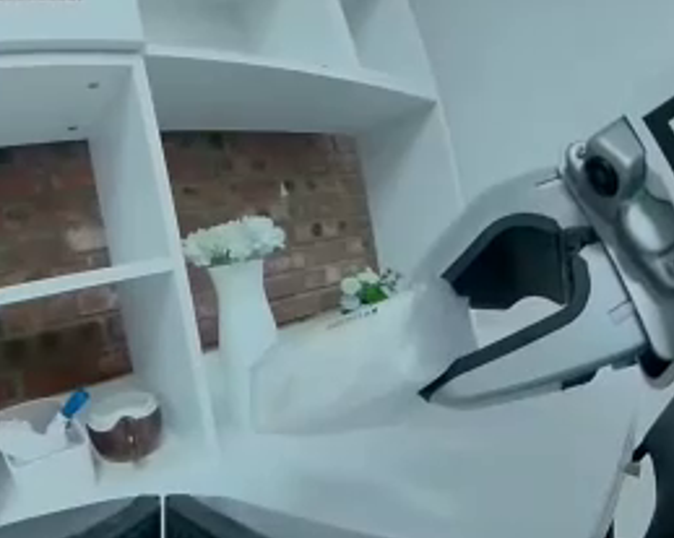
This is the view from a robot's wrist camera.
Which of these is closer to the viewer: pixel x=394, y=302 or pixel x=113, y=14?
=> pixel x=394, y=302
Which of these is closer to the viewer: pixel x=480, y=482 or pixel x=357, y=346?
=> pixel x=357, y=346
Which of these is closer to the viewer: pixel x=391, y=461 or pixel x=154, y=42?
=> pixel x=391, y=461
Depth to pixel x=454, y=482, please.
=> approx. 38.2 centimetres
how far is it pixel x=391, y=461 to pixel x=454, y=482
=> approx. 7.4 centimetres
